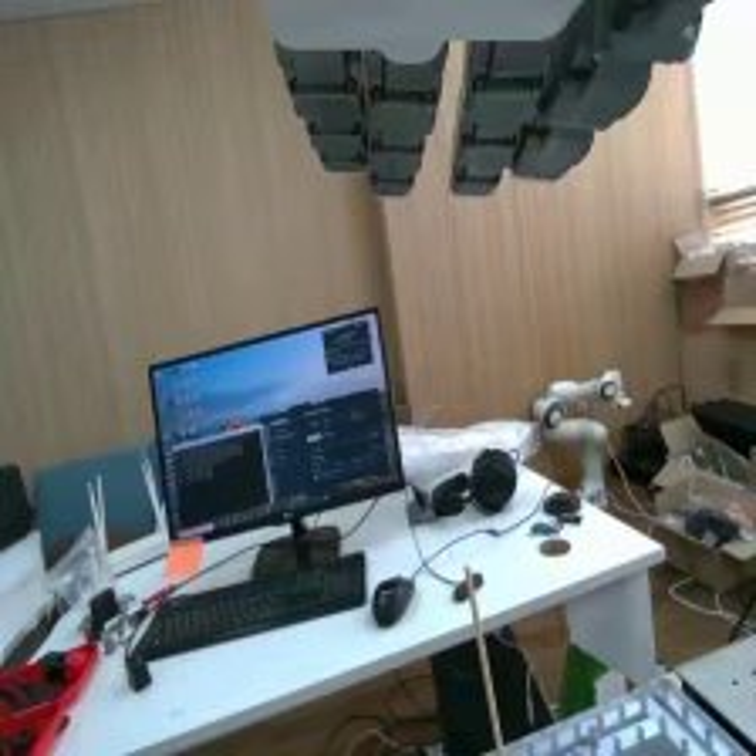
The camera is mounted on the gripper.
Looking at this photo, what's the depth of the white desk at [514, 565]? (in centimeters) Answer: 87.3 cm
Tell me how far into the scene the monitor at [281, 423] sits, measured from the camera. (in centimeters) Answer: 107.5 cm
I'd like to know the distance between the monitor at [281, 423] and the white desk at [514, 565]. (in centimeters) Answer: 55.7 cm
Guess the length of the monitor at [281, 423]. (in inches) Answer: 21.3 in
